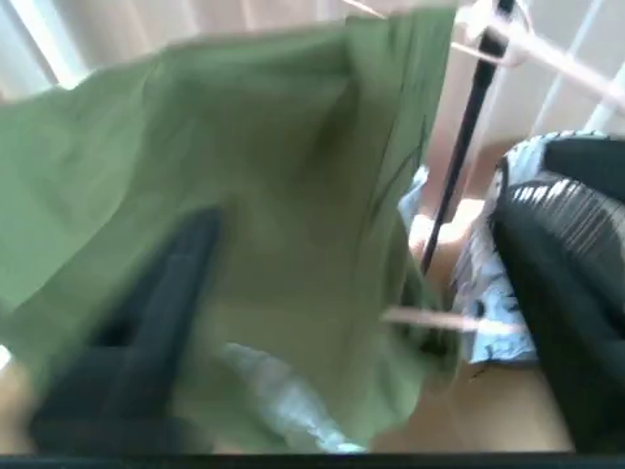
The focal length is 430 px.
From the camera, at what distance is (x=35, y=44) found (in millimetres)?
561

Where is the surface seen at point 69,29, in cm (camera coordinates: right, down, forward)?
(-31.1, -26.3, 54.7)

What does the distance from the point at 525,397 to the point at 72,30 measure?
3.848 feet

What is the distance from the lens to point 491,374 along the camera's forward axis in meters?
1.069

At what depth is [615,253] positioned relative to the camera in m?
0.926

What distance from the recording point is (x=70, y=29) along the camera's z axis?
54.8 cm

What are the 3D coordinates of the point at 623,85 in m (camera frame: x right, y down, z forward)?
(0.760, -0.366, 1.014)

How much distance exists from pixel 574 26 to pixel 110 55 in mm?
860

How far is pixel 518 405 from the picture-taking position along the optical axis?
1024 millimetres

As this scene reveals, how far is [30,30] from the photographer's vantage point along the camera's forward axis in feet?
1.780

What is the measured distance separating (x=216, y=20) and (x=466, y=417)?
3.267 feet

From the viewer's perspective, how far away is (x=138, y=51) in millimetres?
638

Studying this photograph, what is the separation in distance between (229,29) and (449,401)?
3.105ft

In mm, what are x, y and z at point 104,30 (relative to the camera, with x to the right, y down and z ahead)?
(-288, -283, 592)

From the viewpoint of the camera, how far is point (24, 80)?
0.619m

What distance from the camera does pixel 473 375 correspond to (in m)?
1.068

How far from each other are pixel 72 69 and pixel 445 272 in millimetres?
1012
